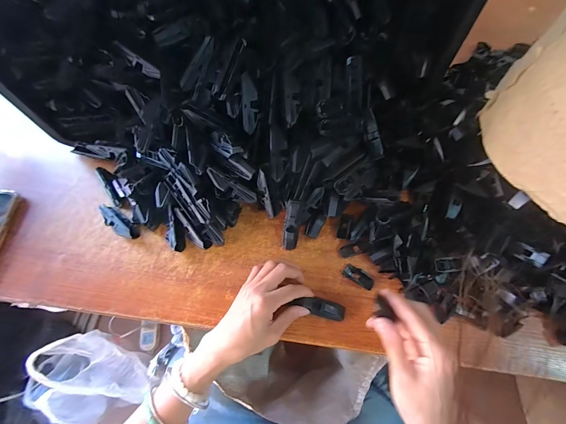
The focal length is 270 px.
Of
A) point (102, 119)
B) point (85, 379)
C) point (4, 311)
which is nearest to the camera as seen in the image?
point (102, 119)

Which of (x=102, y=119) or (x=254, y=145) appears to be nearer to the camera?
(x=254, y=145)

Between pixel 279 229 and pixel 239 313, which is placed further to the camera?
pixel 279 229

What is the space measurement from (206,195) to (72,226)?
0.716ft

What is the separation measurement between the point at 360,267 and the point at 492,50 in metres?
0.497

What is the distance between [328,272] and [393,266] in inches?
3.35

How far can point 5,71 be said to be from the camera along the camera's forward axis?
352 mm

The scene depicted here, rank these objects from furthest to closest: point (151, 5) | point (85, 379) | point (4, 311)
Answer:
point (4, 311), point (85, 379), point (151, 5)

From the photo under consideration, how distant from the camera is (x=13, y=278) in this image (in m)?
0.381

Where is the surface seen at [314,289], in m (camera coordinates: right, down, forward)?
(0.042, 0.102, 0.350)

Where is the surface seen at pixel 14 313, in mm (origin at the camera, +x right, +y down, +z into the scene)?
(-768, 291, 781)

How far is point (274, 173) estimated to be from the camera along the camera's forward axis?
1.092 ft

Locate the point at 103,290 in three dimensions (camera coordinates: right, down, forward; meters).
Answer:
(-0.241, 0.106, 0.365)

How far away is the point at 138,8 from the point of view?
1.149 feet

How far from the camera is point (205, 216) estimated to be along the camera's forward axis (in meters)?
0.348

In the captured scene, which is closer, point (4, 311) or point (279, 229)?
point (279, 229)

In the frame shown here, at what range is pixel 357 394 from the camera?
1.236 ft

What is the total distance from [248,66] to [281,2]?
0.096 m

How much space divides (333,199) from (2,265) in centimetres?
46.8

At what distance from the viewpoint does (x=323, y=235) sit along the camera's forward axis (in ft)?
1.265

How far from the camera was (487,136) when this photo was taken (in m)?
0.317

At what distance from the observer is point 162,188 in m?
0.373

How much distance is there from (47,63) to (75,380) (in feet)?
2.001
